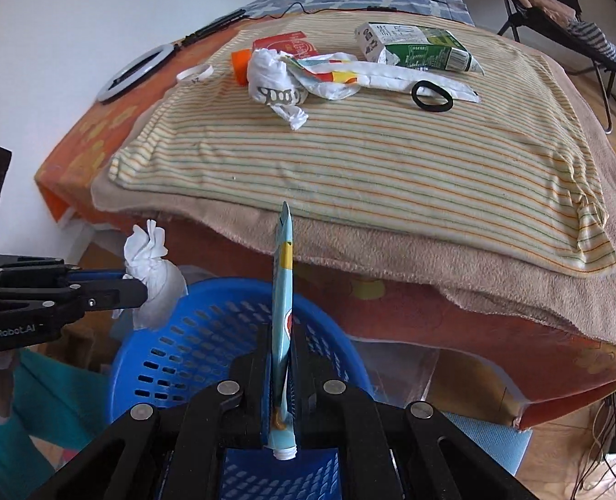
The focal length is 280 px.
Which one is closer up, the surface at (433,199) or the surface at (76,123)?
The surface at (433,199).
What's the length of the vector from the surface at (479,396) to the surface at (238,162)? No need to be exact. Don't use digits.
Nineteen inches.
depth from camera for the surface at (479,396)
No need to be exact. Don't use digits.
Fourteen inches.
